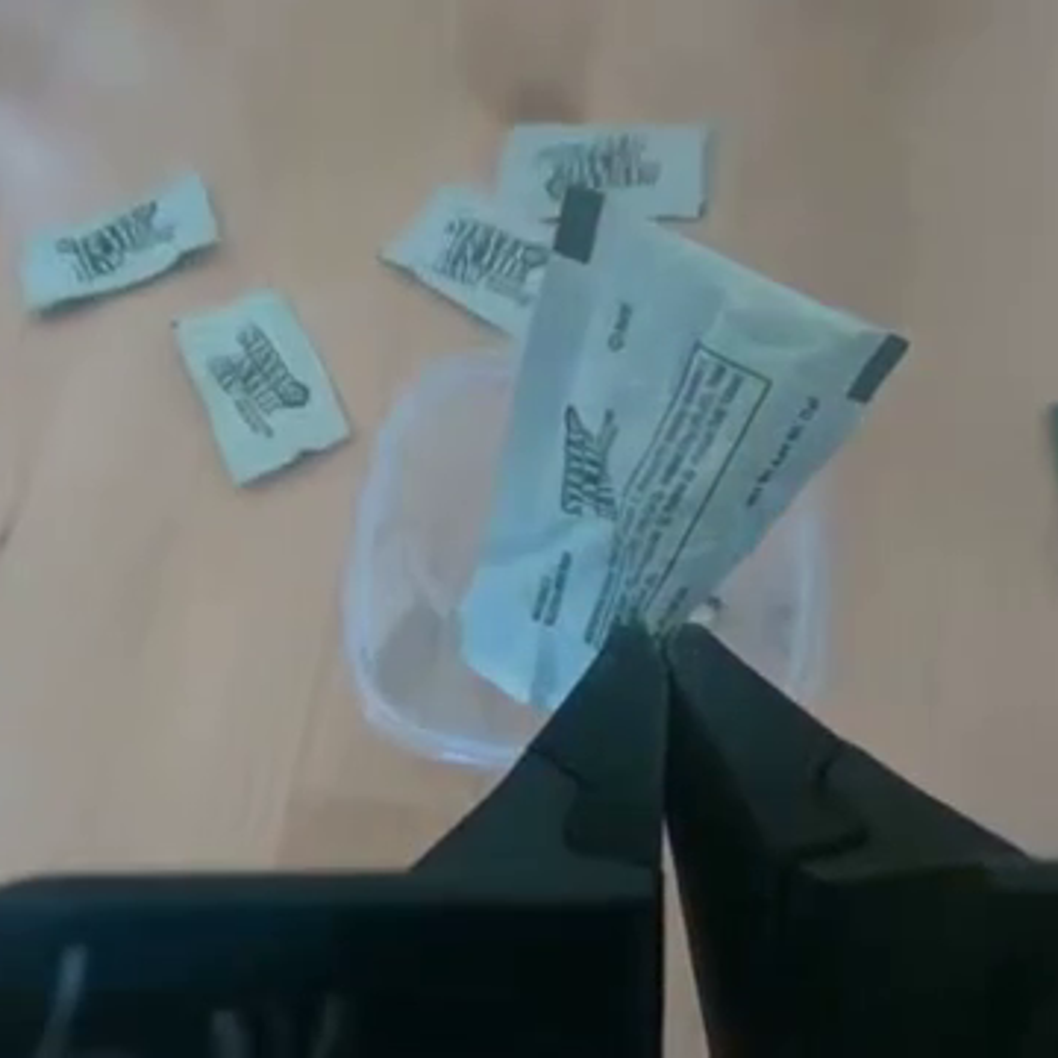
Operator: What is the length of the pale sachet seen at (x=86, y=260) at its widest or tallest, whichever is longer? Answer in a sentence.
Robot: A ruler laid along the pale sachet seen at (x=86, y=260) would read about 0.06 metres.
